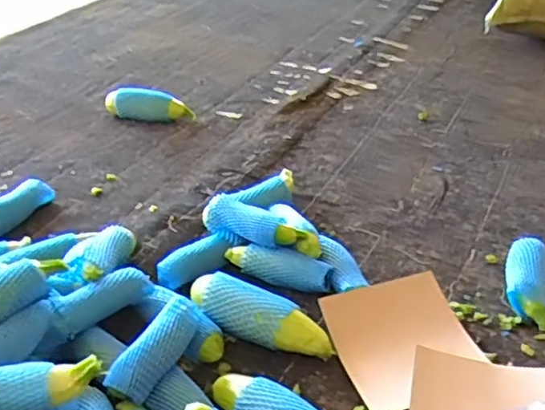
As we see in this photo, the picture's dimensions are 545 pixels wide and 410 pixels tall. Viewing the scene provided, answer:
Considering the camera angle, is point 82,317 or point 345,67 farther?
point 345,67

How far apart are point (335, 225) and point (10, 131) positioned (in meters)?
0.966

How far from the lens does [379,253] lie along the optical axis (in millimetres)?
1199

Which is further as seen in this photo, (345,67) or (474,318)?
(345,67)

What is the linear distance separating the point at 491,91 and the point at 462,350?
3.607 feet

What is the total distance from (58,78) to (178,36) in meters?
0.470

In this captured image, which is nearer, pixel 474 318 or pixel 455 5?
pixel 474 318

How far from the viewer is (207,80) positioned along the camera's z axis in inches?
76.06

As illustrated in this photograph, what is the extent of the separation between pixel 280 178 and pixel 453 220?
384 millimetres

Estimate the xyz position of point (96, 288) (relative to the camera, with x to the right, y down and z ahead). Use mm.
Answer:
(-287, 136, 976)

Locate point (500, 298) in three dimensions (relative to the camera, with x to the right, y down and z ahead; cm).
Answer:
(40.7, 16.6, 107.7)

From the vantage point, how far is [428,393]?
0.877 metres

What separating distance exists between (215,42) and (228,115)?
54.4cm

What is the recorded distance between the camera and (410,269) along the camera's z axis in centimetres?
115.7

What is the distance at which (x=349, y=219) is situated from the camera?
1.302 meters

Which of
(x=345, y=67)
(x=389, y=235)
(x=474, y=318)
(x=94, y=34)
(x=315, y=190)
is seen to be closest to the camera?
(x=474, y=318)

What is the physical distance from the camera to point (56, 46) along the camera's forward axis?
2180mm

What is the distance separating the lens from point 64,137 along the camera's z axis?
1644 millimetres

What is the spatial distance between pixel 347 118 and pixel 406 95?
0.232 meters

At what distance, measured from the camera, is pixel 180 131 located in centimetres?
164.3

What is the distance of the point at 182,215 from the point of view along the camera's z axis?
1.303 metres

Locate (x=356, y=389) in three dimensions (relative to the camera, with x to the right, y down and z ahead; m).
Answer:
(0.128, 0.281, 0.913)

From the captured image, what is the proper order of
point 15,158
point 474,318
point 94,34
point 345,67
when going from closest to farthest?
point 474,318, point 15,158, point 345,67, point 94,34
